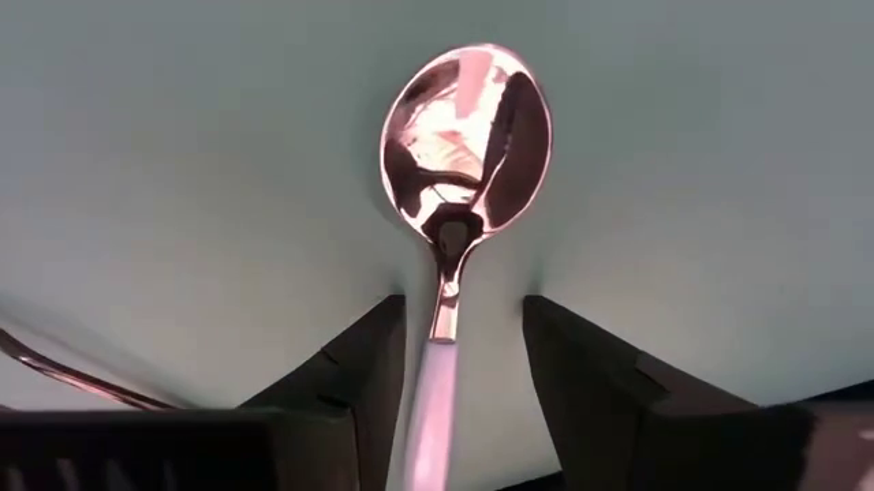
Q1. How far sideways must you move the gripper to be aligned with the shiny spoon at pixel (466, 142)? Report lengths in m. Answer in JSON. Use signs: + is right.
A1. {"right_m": -0.004}

